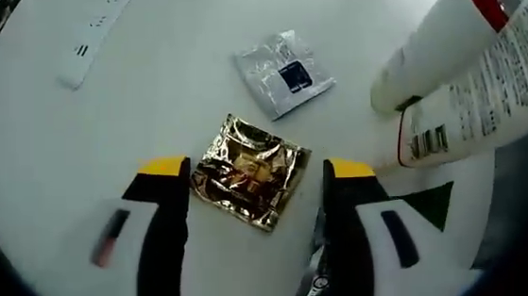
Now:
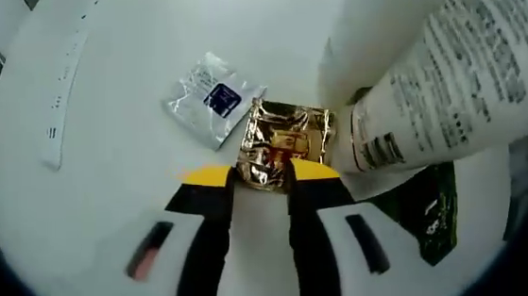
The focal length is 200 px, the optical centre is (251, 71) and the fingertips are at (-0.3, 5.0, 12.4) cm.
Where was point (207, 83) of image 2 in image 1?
[286, 56]
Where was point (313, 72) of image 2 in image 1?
[369, 77]
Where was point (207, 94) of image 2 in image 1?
[283, 66]
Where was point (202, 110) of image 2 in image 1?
[274, 78]
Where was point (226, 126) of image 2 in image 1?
[290, 102]
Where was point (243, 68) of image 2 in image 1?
[316, 55]
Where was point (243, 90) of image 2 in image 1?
[316, 75]
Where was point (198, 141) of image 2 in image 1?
[258, 106]
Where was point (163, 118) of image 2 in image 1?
[230, 73]
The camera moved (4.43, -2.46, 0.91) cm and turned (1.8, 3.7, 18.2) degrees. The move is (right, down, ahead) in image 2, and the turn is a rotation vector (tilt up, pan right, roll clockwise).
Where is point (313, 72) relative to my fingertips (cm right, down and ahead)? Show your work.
Match in image 1: (369, 77)
Lens distortion: too large to triangulate
Depth by eye ≈ 15.6 cm
Right of the camera ≈ 5.0 cm
Down from the camera ≈ 0.0 cm
Offset = (right, down, depth) - fingertips = (5.0, 0.0, 15.6) - (-0.3, 5.0, 12.4) = (5.3, -5.0, 3.2) cm
If I closed now, would that point be between the fingertips? no
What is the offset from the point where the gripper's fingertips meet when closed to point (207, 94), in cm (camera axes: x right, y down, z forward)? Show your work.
Match in image 1: (283, 66)
Lens distortion: small
Corrected for the turn = (283, 66) rotated by (-1.8, -3.7, -18.2) degrees = (268, 65)
Disparity in x = 268 - 207 = 61 px
Pixels from centre = 268 - 251 = 17 px
Depth = (focal length · move right - pixels from centre · move ahead) / disparity = (200 · 4.43 - 17 · 0.91) / 61 = (886 - 15.47) / 61 = 870.53 / 61 = 14.3 cm
Right of the camera = (x - centre x) · depth / focal length = (207 - 251) · 14.3 / 200 = -3.1 cm
Down from the camera = (y - centre y) · depth / focal length = (94 - 71) · 14.3 / 200 = 1.6 cm
Offset = (right, down, depth) - fingertips = (-3.1, 1.6, 14.3) - (-0.3, 5.0, 12.4) = (-2.8, -3.4, 1.9) cm
If I closed now, would that point be between the fingertips? no
